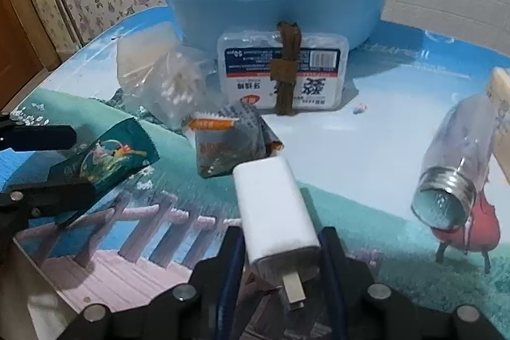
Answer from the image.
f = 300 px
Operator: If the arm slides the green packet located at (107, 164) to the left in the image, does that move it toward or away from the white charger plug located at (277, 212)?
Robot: Away from.
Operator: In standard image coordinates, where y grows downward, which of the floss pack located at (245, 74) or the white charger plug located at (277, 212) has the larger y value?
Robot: The white charger plug.
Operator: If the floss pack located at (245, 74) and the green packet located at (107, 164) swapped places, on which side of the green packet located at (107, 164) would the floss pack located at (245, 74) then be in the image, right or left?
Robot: Left.
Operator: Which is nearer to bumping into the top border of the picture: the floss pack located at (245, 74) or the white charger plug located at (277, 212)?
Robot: The floss pack.
